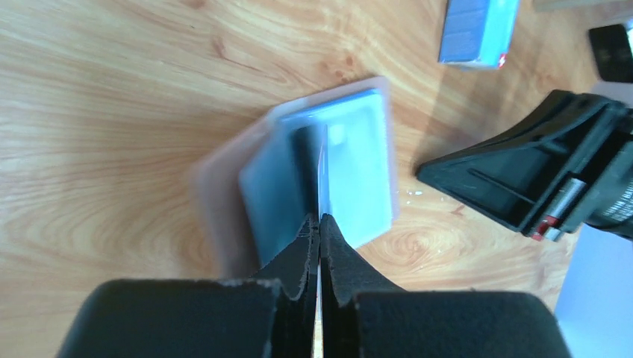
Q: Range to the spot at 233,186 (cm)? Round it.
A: 16 cm or so.
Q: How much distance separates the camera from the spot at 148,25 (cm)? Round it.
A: Looks like 13 cm.
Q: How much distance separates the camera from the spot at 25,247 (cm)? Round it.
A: Estimated at 12 cm.
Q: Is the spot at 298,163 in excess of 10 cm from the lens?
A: yes
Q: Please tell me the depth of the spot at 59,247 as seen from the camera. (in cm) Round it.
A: The depth is 12 cm.
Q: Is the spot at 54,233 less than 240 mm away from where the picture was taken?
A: yes
